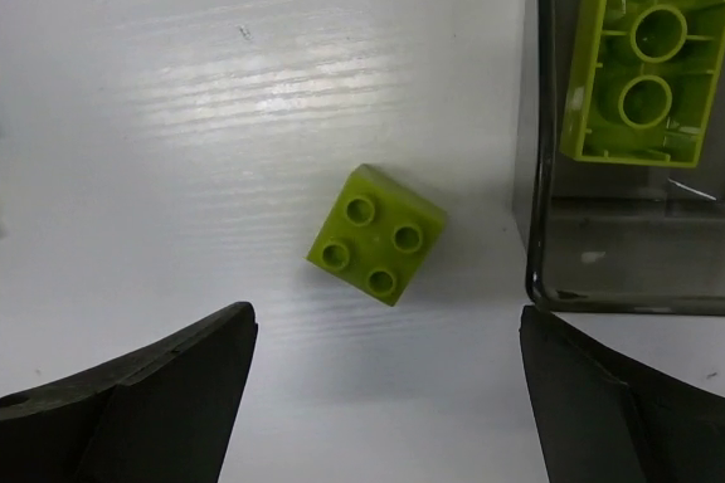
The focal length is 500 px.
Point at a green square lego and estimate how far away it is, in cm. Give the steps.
Position in the image: (382, 230)
Edge pixels: (351, 283), (404, 187)
Span in the image = sqrt((404 - 351)^2 + (283 - 187)^2) = 110 px
Actual span ≈ 3.4 cm
Depth = focal length * actual span / span in the image = 500 * 3.4 / 110 = 15.5 cm
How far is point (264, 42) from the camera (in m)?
0.15
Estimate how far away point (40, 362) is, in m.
0.20
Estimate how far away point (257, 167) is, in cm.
16.5
